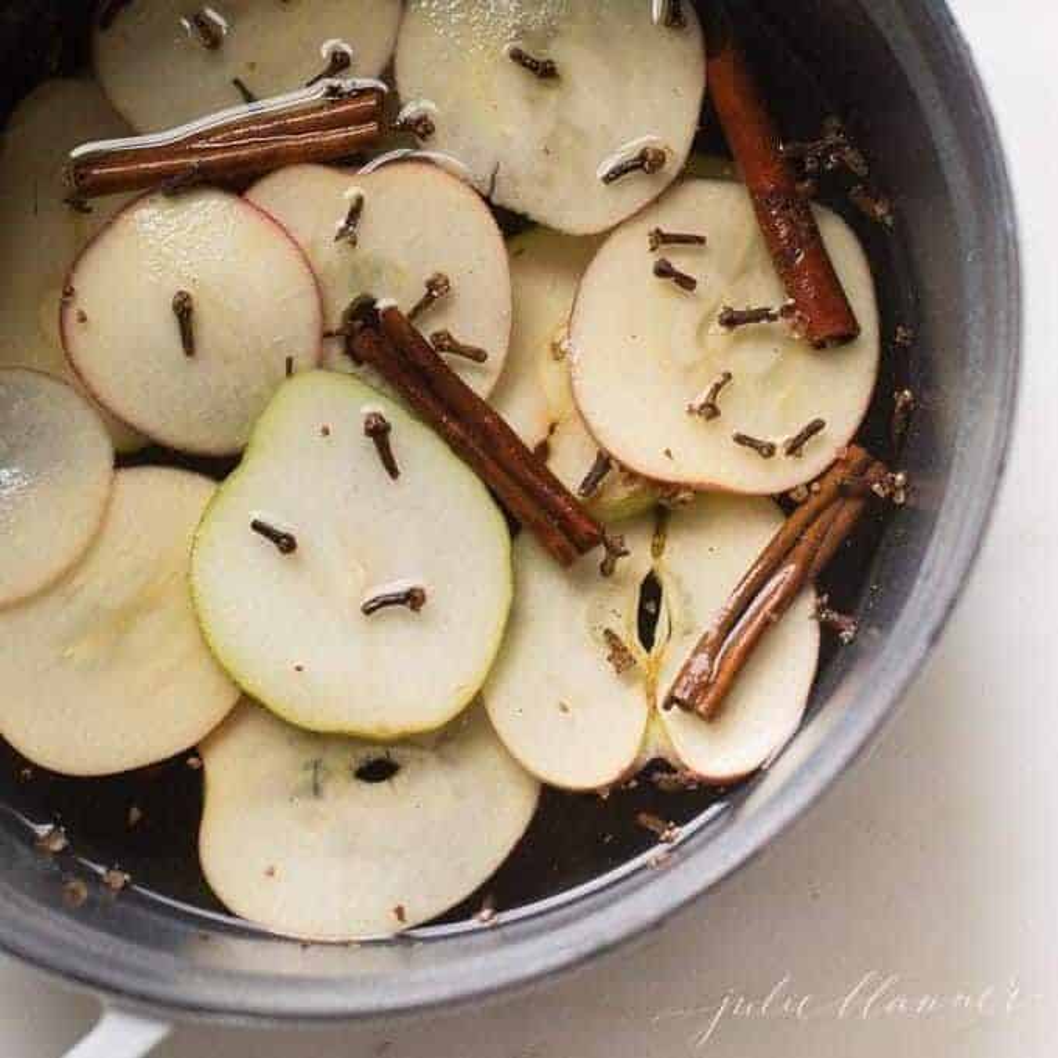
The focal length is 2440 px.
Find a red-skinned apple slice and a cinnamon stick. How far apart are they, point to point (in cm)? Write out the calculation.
Red-skinned apple slice: at (620, 687), depth ~ 53.0 cm
Cinnamon stick: at (777, 199), depth ~ 53.5 cm
Difference across the image ~ 11.2 cm
Depth difference = 53.5 - 53.0 = 0.5 cm
Distance = sqrt(difference across the image**2 + depth difference**2) = sqrt(11.2**2 + 0.5**2) = 11.2 cm
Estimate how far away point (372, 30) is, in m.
0.54
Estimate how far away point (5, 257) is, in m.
0.55
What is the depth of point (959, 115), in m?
0.48
